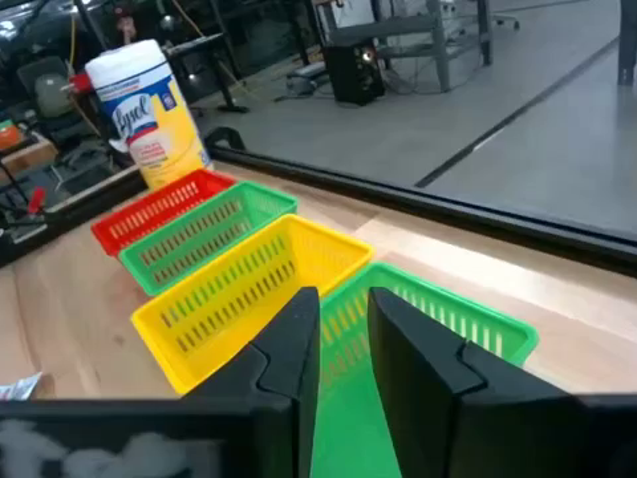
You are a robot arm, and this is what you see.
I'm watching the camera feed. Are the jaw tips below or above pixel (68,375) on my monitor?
The jaw tips appear above pixel (68,375) in the image.
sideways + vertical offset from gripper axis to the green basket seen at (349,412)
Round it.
Move the gripper 1 centimetre right and 13 centimetres down.
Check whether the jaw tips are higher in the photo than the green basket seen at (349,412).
Yes.
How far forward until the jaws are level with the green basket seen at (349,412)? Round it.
About 11 centimetres, forward only.
